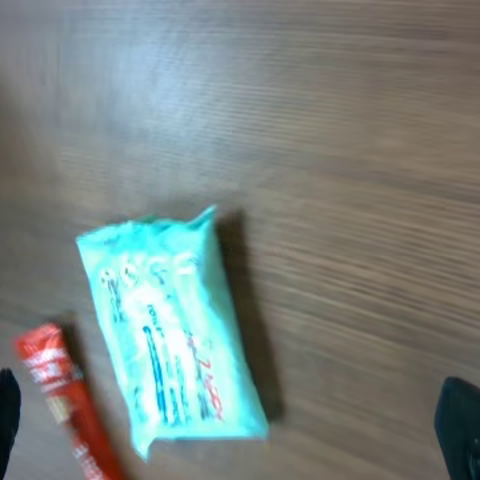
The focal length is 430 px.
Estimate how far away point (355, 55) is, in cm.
18.7
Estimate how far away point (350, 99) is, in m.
0.191
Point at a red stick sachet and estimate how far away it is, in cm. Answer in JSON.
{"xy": [40, 346], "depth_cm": 26.3}
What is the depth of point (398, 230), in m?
0.192
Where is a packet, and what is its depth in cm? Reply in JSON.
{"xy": [154, 266], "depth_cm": 20.7}
